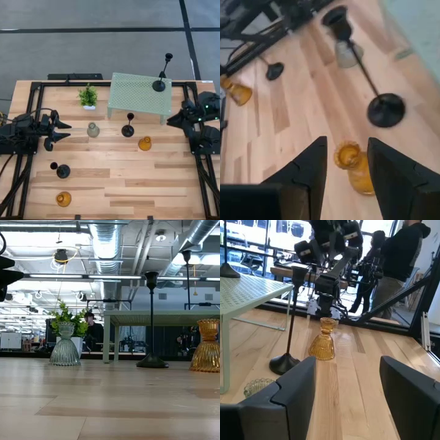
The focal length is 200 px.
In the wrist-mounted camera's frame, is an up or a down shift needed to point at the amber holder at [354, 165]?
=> Down.
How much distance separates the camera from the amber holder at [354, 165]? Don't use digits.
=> Twenty-five centimetres.
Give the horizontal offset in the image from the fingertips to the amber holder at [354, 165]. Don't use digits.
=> Right two centimetres.
